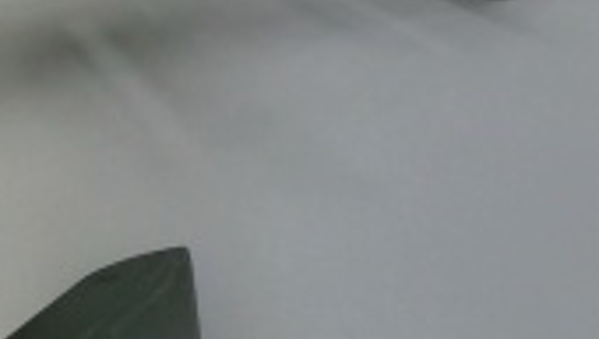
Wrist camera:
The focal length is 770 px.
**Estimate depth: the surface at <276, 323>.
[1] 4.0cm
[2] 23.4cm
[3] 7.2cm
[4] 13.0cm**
[2]

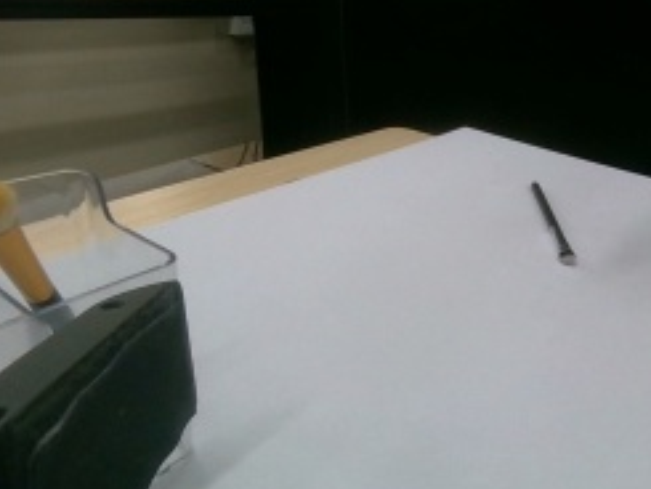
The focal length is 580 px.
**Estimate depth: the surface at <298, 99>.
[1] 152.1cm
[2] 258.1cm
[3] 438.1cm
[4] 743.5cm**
[1]

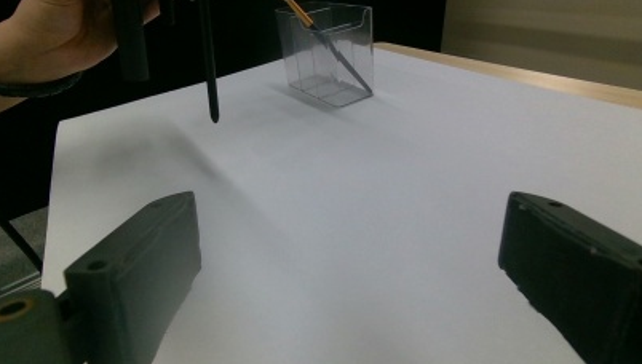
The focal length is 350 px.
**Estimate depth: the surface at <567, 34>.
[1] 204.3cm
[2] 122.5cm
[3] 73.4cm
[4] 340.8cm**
[2]

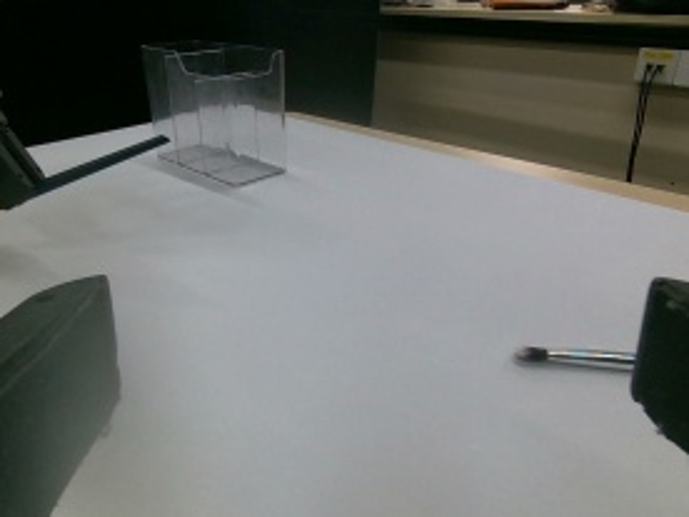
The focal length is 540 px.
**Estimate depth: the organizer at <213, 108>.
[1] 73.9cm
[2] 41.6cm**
[2]

